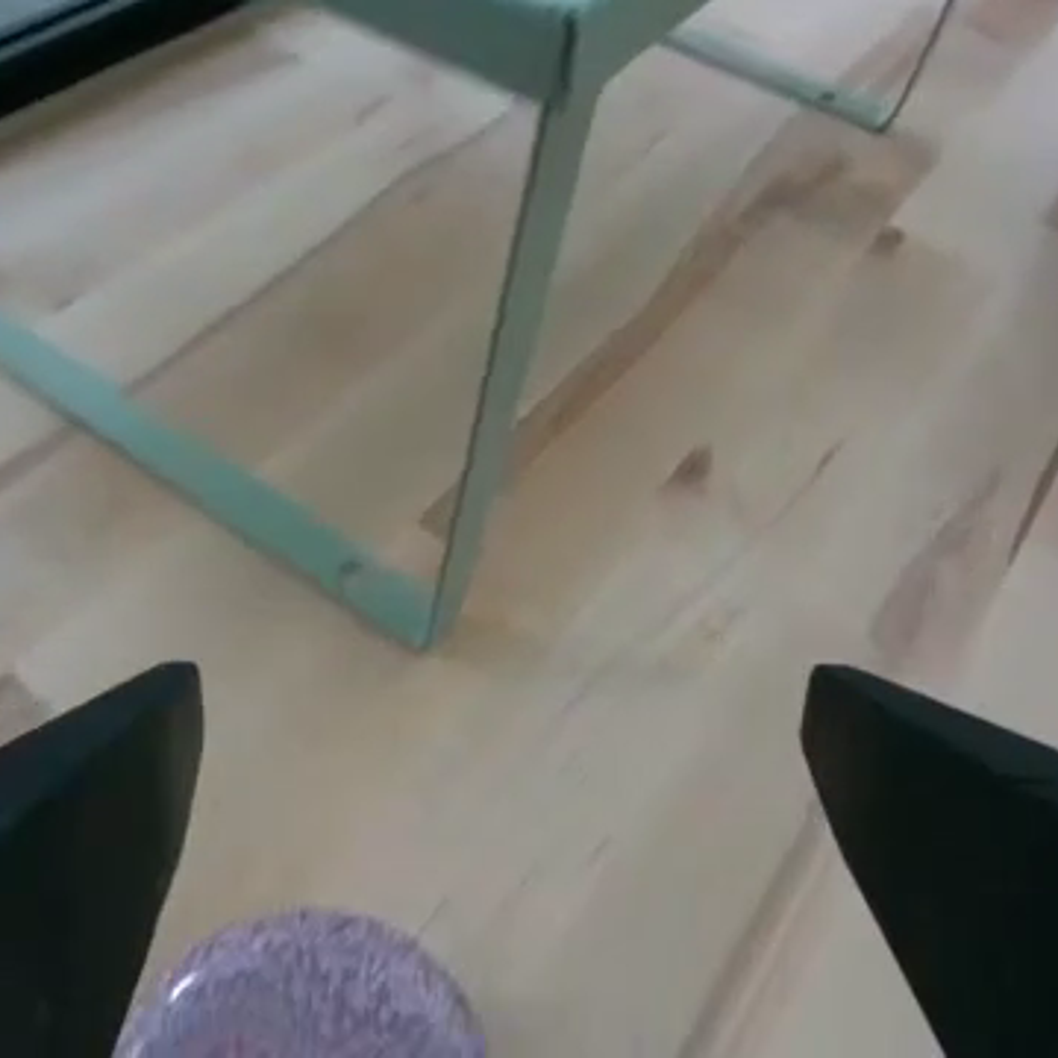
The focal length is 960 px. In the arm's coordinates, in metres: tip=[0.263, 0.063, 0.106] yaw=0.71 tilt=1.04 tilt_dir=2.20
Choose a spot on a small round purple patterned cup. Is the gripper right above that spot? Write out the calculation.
Small round purple patterned cup: at (312, 983)
Where the gripper would land: (420, 926)
Gap right in the picture ≈ -0.019 m
Gap up in the picture ≈ -0.011 m
Picture right, in the arm's axes = (cos(yaw), sin(yaw)) = (cos(0.71), sin(0.71)) = (0.758, 0.652)
Picture up, in the arm's axes = (-sin(yaw), cos(yaw)) = (-0.652, 0.758)
Move = gap right · picture right + gap up · picture up = -0.019 · (0.758, 0.652) + (-0.011) · (-0.652, 0.758) = (-0.007, -0.021) m
Goal = tip + move = (0.263, 0.063) + (-0.007, -0.021) = (0.256, 0.042) m
Distance to move = √((-0.007)² + (-0.021)²) = 0.022 m
Lined up (within 0.02 m)? 0.022 ≥ 0.02, so no
